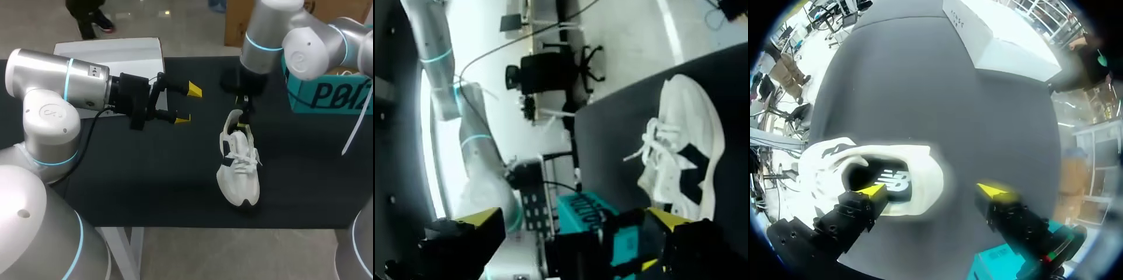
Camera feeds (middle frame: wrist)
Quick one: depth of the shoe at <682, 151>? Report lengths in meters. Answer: Roughly 0.24 meters.
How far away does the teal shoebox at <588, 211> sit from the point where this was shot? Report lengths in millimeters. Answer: Somewhere near 660 millimeters.
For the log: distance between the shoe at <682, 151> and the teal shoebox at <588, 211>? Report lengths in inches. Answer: Close to 19 inches.
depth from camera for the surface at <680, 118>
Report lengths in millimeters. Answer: Approximately 252 millimeters.
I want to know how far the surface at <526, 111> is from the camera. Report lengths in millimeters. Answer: Approximately 2724 millimeters.
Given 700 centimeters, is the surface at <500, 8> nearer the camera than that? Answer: yes
